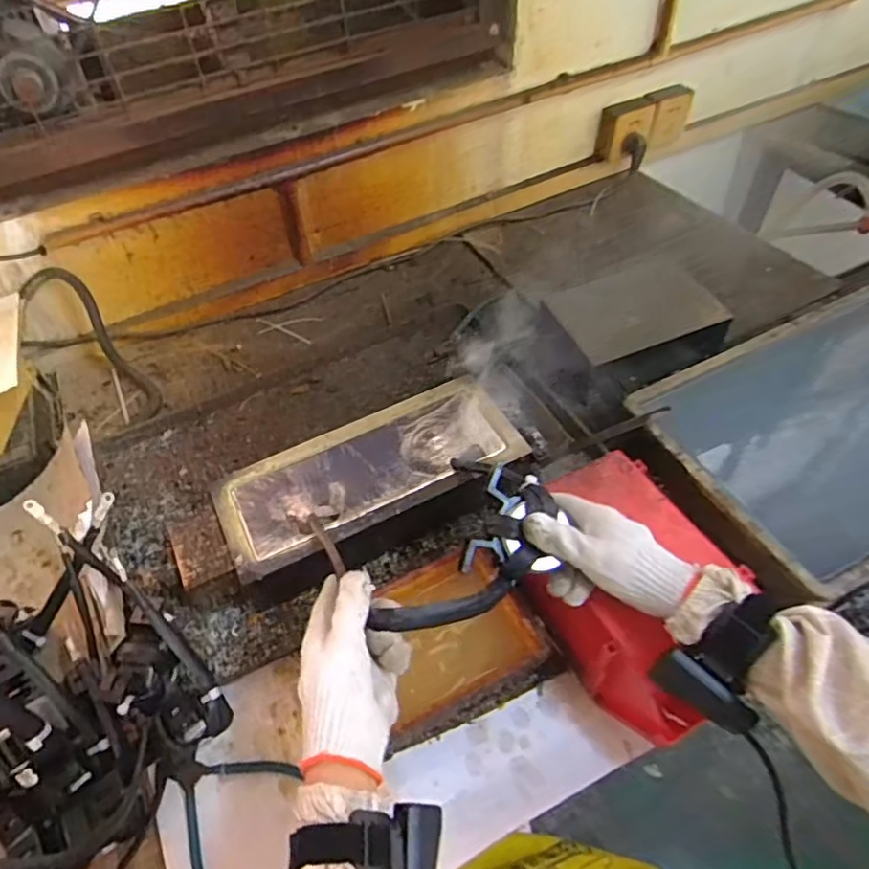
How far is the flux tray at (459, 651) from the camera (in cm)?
59.2
